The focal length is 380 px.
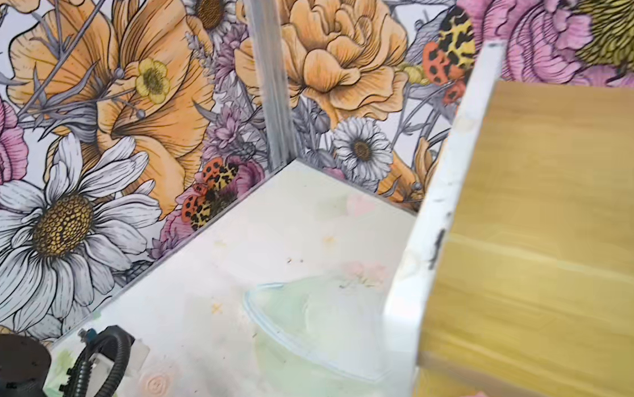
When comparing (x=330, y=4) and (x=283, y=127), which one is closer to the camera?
(x=330, y=4)

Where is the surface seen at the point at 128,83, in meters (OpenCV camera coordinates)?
(-0.286, -0.159, 0.552)

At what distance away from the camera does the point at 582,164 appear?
21.1 cm

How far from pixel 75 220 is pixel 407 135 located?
538 millimetres

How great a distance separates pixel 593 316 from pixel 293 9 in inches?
24.55

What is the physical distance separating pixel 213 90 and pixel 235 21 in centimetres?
11.0

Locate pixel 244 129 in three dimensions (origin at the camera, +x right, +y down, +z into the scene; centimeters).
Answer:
(-15.0, -12.4, 76.4)

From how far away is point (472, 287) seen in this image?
162 mm

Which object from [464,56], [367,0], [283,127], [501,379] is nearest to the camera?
[501,379]

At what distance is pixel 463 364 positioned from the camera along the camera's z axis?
14.0cm

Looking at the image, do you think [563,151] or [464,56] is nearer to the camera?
[563,151]

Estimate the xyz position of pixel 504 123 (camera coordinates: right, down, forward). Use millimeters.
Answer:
(103, -38, 242)

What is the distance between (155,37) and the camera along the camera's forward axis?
0.564 m

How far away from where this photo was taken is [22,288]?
1.700ft

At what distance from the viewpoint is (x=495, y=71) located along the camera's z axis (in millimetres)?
235

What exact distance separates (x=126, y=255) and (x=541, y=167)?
2.097 ft

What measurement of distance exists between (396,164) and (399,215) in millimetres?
81

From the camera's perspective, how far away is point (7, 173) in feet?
1.507

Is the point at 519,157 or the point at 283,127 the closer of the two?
the point at 519,157

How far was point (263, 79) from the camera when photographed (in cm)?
74.9

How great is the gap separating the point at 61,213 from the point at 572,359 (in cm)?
61.7

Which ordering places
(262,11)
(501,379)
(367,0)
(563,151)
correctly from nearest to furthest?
(501,379) < (563,151) < (367,0) < (262,11)

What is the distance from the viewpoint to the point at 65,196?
528 mm
